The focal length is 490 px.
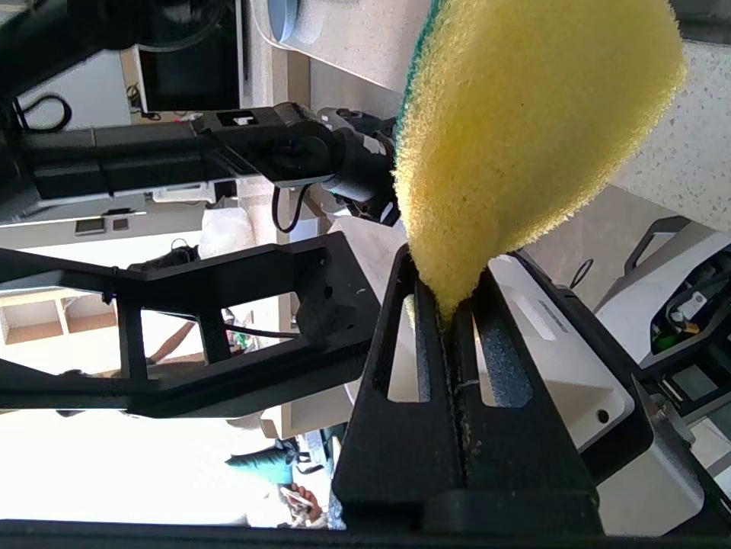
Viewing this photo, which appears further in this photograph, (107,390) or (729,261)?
(729,261)

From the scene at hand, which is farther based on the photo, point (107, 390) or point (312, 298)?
point (312, 298)

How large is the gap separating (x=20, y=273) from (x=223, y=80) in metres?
1.343

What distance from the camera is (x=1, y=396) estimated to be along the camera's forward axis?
0.200 m

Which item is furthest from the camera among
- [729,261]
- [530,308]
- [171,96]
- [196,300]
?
[171,96]

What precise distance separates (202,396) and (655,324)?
1.054 meters

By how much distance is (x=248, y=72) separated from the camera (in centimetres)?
143.4

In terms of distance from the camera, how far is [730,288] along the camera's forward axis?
88.1cm

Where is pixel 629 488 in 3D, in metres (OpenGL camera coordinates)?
(0.207, -0.168, -0.369)

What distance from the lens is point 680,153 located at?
0.966 feet

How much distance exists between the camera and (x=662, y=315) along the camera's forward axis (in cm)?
100.9

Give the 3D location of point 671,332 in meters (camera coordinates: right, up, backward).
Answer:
(0.650, -0.123, -0.998)

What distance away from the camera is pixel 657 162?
1.013 feet

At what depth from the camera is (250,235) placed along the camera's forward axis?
5.795 feet

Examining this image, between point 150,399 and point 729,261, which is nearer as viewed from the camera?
point 150,399

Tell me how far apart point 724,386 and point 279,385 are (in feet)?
2.952

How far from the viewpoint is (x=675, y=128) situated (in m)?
0.296

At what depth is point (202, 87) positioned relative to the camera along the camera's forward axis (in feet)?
4.703

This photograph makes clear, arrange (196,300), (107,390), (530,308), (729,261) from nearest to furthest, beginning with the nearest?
(107,390)
(196,300)
(530,308)
(729,261)

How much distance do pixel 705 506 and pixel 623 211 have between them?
40.55 inches

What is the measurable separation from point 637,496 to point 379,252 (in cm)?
27.6

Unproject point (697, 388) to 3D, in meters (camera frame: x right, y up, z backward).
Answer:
(0.619, -0.212, -0.869)

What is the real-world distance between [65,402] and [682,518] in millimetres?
398
